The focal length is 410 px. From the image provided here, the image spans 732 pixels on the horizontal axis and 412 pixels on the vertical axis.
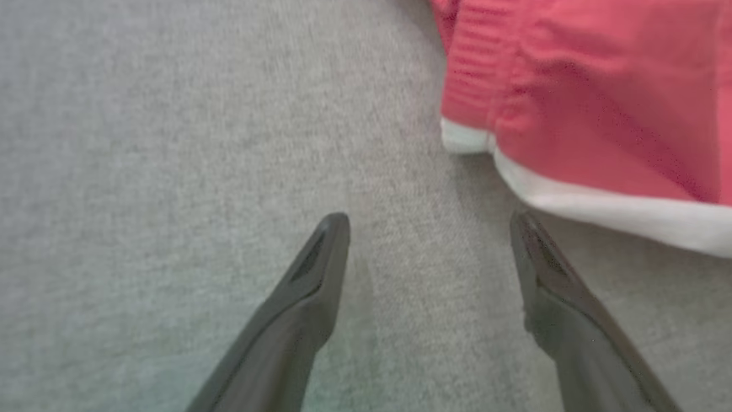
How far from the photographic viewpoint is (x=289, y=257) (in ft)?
0.359

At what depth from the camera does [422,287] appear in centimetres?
10.8

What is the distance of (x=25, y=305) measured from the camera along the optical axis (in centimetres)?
10.2

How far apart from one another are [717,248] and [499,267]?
5.9 cm

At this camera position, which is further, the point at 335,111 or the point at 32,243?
the point at 335,111

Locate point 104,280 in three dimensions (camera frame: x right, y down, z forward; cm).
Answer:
(-6.1, 1.8, 10.6)

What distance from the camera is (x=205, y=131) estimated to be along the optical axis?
127 mm

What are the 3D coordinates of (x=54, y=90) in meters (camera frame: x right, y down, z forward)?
(-0.093, -0.035, 0.133)

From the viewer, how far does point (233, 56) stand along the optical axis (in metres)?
0.142

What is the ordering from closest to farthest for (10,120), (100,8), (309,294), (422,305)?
(309,294) < (422,305) < (10,120) < (100,8)

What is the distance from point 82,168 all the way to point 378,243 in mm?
82

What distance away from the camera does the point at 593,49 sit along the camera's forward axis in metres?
0.080

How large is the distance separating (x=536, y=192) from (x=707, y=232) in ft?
0.151

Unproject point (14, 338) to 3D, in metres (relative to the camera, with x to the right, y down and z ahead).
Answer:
(-0.077, 0.029, 0.099)

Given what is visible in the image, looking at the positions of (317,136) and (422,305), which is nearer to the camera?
(422,305)

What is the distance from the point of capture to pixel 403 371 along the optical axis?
0.099 meters

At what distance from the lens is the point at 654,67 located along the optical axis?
3.17 inches

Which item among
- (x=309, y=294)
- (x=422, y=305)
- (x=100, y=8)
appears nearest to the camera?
(x=309, y=294)

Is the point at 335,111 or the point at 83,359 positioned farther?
the point at 335,111

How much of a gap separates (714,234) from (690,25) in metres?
0.053

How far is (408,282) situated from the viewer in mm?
108

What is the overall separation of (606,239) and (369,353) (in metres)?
0.078

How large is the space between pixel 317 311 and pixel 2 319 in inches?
2.89
